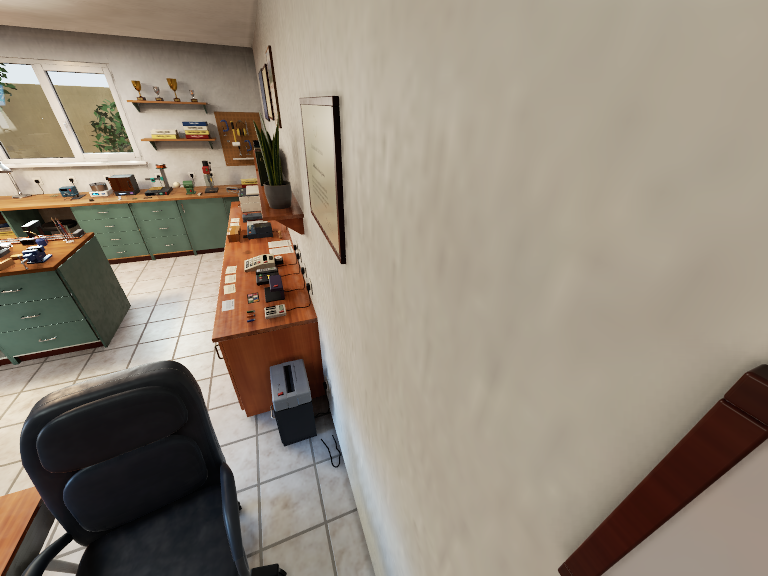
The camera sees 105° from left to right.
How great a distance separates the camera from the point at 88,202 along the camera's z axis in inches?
140.71

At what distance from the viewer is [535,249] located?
237mm

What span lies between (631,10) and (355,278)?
2.278ft

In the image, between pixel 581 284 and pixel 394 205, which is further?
pixel 394 205

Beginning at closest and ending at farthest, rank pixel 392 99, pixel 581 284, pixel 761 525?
pixel 761 525 → pixel 581 284 → pixel 392 99

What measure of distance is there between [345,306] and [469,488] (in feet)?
2.230

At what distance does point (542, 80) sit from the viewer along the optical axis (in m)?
0.208

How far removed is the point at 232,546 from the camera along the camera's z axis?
976 millimetres

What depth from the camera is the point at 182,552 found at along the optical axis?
1.071 m

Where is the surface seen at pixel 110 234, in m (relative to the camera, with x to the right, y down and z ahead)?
(-3.531, -0.691, 3.812)

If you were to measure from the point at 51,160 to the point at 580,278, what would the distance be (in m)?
5.846

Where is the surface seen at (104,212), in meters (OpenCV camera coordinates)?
(-3.455, -0.933, 3.650)

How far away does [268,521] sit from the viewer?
1.613 m

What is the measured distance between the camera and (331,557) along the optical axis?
149.4 cm

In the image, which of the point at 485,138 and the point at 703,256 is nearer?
the point at 703,256

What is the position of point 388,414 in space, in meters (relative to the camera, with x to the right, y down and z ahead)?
(0.011, 0.312, 0.728)

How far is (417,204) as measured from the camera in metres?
0.408

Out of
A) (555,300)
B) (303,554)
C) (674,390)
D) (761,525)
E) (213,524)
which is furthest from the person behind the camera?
(303,554)

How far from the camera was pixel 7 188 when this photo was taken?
3678mm

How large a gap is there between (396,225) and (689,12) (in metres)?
0.372

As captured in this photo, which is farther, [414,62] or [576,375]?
[414,62]

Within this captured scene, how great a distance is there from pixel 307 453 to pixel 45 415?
1.325 metres

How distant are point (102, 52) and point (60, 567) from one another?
4.851 metres
